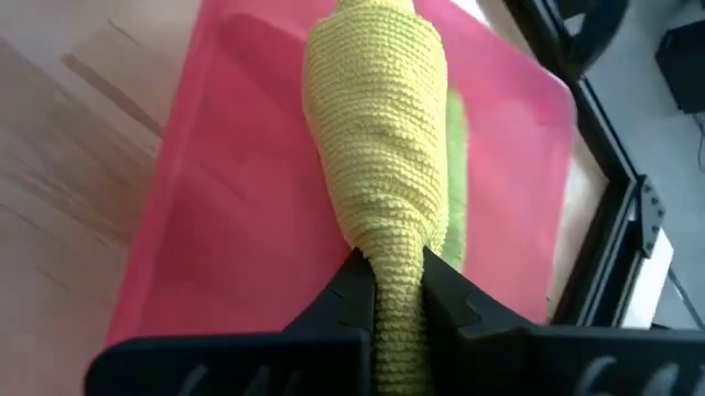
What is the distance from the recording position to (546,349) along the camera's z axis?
0.04 meters

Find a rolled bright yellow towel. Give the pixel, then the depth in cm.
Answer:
[379,131], 9.4 cm

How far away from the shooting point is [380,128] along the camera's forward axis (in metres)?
0.09

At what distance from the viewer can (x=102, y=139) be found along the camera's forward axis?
0.14 m

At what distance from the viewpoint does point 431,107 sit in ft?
0.33

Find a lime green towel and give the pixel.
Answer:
(454,154)

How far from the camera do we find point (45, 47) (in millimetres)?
132

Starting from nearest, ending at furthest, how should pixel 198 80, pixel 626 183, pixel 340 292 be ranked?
pixel 340 292 → pixel 198 80 → pixel 626 183

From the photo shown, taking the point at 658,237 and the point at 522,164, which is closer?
the point at 522,164

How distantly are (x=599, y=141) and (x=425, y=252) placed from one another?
31.4 cm

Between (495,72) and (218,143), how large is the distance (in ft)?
0.65

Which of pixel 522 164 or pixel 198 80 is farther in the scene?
pixel 522 164

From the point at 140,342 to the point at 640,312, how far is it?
471 mm

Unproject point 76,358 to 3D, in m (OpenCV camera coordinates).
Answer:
(-0.108, 0.061, 0.137)

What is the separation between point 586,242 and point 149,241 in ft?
1.13

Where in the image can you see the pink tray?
(243, 165)

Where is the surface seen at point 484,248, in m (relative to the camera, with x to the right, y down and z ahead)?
(0.090, 0.034, 0.252)

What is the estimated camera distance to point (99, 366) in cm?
3.7

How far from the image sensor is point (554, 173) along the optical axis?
0.29 metres

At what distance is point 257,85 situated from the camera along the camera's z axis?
0.17 m
